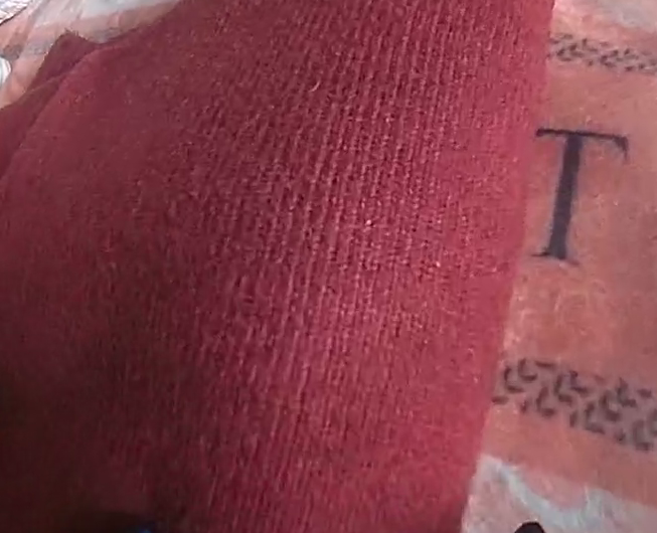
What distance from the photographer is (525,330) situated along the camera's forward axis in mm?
135

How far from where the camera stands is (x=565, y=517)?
114 mm

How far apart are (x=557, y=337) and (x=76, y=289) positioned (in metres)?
0.11

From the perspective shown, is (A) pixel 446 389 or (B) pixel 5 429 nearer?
(A) pixel 446 389

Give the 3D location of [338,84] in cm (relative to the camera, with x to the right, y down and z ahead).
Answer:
(0.2, -3.5, 11.5)

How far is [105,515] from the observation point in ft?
0.37

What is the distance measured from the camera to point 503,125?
120 millimetres

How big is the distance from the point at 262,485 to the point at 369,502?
0.76 inches

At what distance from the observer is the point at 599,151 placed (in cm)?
14.5

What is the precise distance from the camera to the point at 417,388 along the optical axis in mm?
108

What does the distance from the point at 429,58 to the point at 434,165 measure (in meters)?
0.02

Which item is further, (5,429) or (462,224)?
(5,429)

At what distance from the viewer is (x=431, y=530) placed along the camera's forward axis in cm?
10.6

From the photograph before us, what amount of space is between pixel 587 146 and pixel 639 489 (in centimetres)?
8.5

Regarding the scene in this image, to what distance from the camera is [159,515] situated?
105 millimetres

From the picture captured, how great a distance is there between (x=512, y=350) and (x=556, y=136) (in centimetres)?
5.9

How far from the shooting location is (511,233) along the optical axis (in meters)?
0.12

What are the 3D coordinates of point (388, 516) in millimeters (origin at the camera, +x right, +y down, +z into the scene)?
(11, 44, 102)

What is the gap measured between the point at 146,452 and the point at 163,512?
0.01m

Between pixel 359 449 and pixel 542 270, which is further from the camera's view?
pixel 542 270

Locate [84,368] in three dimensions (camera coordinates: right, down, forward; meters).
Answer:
(-0.053, 0.021, 0.126)
